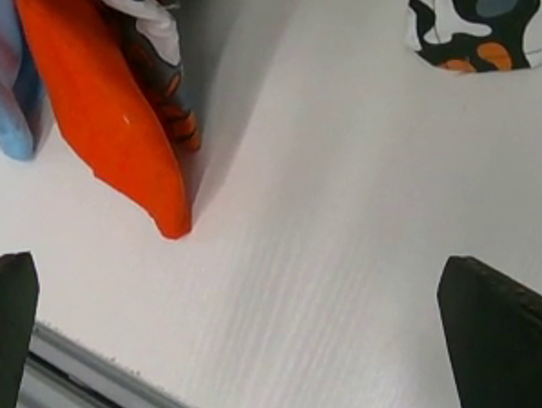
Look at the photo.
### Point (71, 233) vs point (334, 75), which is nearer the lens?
point (334, 75)

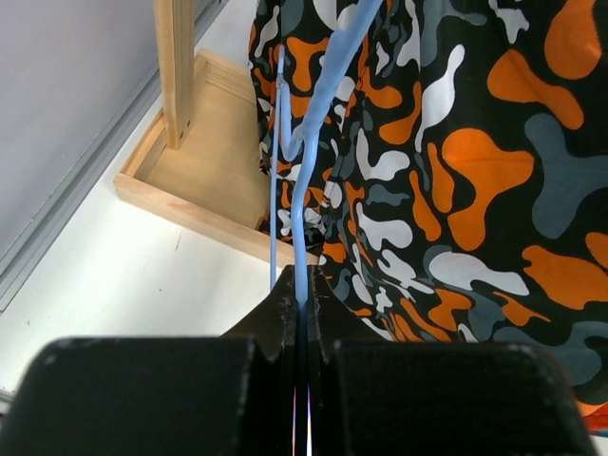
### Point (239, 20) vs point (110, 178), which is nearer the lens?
point (110, 178)

